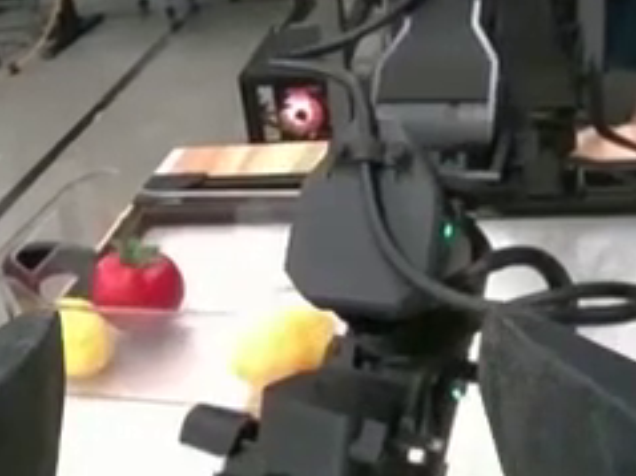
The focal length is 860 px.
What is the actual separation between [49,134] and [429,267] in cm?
337.2

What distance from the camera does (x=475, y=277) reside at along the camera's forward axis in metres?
0.36

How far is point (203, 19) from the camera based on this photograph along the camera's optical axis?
465.9 cm

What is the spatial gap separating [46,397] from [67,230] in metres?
0.70

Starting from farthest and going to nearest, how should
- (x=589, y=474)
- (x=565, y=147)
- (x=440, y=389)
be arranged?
1. (x=565, y=147)
2. (x=440, y=389)
3. (x=589, y=474)

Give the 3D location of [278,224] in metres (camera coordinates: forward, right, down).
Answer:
(0.809, -0.040, -0.013)

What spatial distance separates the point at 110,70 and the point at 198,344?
12.231ft

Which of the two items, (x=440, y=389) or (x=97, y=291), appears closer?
(x=440, y=389)

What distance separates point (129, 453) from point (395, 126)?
318 mm

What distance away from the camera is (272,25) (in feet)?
14.43

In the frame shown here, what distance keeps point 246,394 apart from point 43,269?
22.9 cm

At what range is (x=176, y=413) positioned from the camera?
0.59 m

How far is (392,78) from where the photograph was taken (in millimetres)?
375

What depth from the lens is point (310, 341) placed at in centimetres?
57.5

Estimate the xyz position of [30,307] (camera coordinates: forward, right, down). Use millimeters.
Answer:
(666, -230, 56)

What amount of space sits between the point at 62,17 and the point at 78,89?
3.378 ft

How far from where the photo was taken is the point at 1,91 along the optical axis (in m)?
4.05

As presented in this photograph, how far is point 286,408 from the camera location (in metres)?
0.37

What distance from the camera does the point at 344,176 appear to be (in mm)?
347

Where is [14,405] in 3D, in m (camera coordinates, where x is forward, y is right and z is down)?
(0.082, -0.030, 0.016)

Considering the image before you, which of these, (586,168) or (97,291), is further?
(586,168)

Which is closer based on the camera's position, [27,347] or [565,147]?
[27,347]

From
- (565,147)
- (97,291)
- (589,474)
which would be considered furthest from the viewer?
(565,147)
